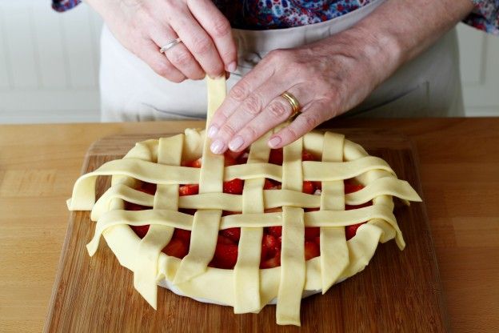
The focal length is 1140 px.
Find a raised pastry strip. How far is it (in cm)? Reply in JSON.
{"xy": [205, 185], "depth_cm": 103.6}
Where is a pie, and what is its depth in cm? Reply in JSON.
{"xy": [245, 215], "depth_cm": 100.4}
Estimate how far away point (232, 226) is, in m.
0.994
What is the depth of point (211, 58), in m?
1.057
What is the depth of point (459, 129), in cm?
119.2
